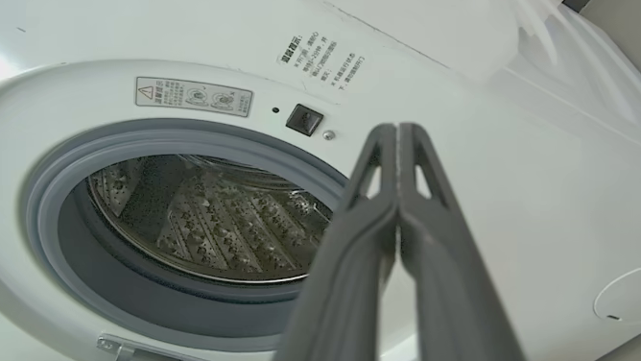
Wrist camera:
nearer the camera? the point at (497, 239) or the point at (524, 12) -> point at (497, 239)
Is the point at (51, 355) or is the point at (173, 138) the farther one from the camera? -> point at (51, 355)
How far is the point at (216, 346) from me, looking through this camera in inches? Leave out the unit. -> 24.1
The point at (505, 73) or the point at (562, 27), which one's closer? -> point at (505, 73)
